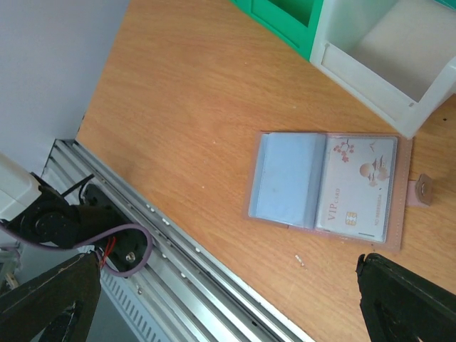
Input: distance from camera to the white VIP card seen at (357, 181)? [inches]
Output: Roughly 10.1 in.
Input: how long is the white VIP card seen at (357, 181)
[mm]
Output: Around 93 mm, longest side.
